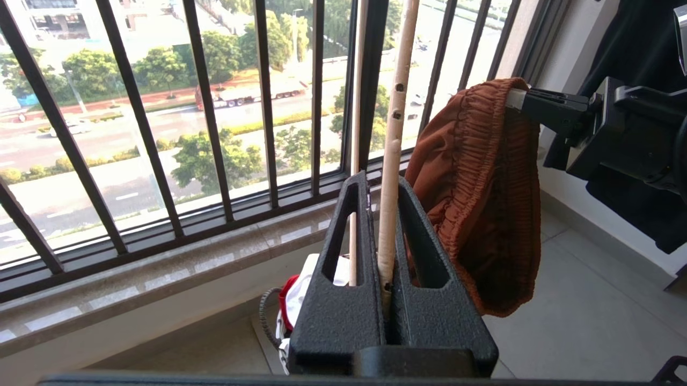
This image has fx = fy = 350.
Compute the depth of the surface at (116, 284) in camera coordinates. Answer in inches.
That's 33 inches.

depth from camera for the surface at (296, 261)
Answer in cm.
107 centimetres from the camera.

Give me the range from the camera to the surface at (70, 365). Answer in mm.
About 858 millimetres from the camera.

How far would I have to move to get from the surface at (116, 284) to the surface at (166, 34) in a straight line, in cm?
Just about 60 centimetres.

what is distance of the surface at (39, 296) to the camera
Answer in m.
It's 0.79 metres away.

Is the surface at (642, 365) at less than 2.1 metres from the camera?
Yes.

